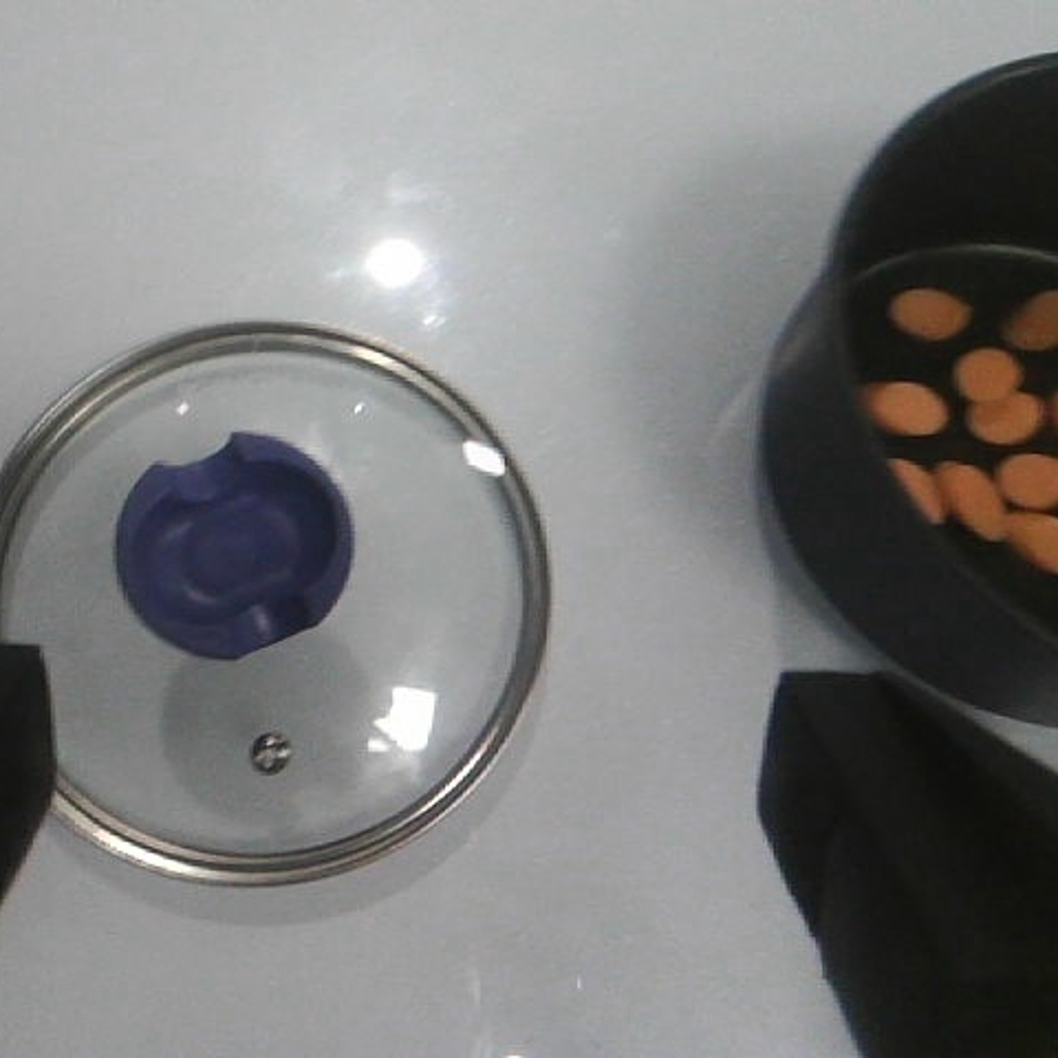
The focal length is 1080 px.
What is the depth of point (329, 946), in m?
0.294
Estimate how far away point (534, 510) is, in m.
0.329
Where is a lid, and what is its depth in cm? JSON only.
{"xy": [265, 545], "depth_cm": 27.3}
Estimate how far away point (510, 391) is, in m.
0.341
